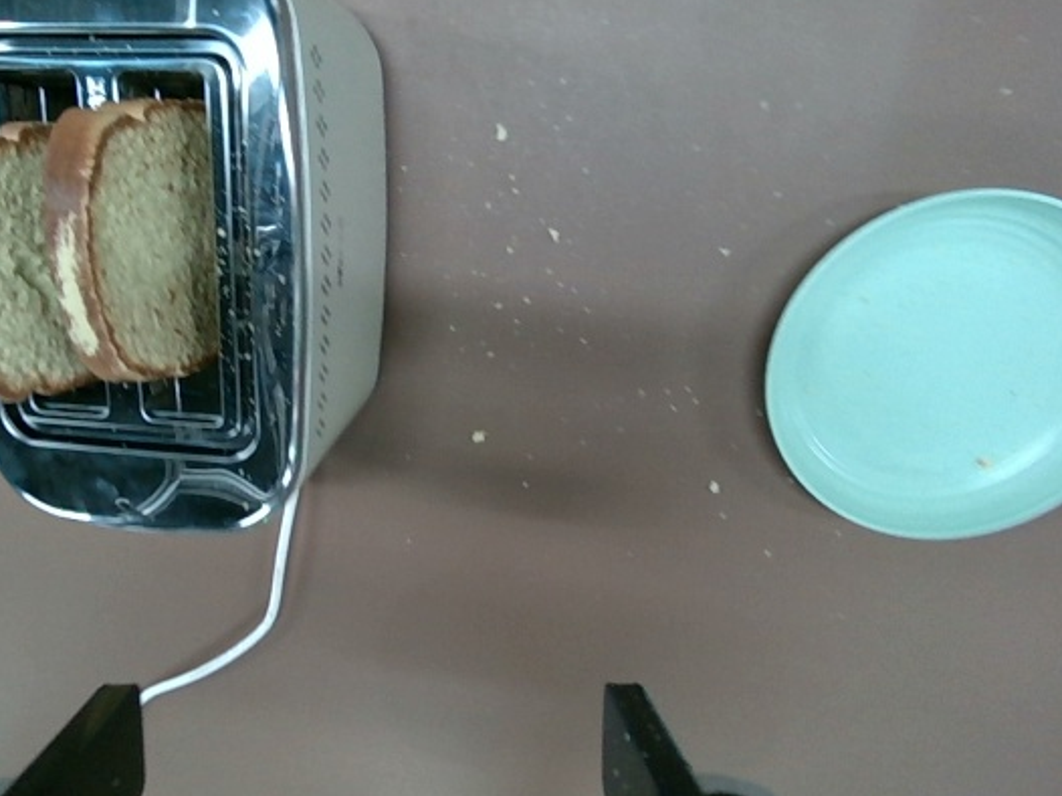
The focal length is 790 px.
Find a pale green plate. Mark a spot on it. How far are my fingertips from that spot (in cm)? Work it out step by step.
Where the fingertips would meet: at (375, 700), depth ≈ 16.4 cm
Pale green plate: at (917, 346), depth ≈ 44.5 cm
Ahead = object depth − fingertip depth = 44.5 − 16.4 = 28.1 cm
Right of the fingertips ≈ 29.3 cm
Down from the fingertips ≈ -9.5 cm
Straight-line distance = √(ahead² + right² + down²) = √(28.1² + 29.3² + (-9.5)²) = 41.7 cm
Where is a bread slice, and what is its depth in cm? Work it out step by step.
Position in the image: (128, 164)
Edges: (123, 103), (141, 379)
Apparent span = √((141 − 123)² + (379 − 103)²) = 277 px
True span ≈ 10.0 cm
Distance = focal length × true span / apparent span = 790 × 10.0 / 277 = 28.5 cm
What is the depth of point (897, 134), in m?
0.418
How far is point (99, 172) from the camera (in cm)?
26.3
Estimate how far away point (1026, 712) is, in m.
0.507
